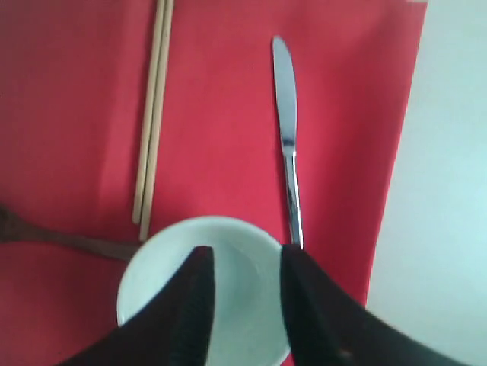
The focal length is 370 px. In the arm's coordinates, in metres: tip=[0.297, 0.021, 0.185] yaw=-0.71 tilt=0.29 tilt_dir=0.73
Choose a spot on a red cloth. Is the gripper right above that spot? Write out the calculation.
Red cloth: pixel (74, 57)
Going straight down, the gripper lands at: (230, 192)
Gap right in the picture ≈ -0.129 m
Gap up in the picture ≈ 0.108 m
Picture right, in the arm's axes = (cos(yaw), sin(yaw)) = (cos(-0.71), sin(-0.71)) = (0.758, -0.652)
Picture up, in the arm's axes = (-sin(yaw), cos(yaw)) = (0.652, 0.758)
Move = gap right × picture right + gap up × picture up = -0.129 × (0.758, -0.652) + 0.108 × (0.652, 0.758) = (-0.027, 0.166) m
Target = tip + move = (0.297, 0.021) + (-0.027, 0.166) = (0.270, 0.187) m
Length of the move = √((-0.027)² + 0.166²) = 0.168 m
Lined up (within 0.02 m)? 0.168 ≥ 0.02, so no
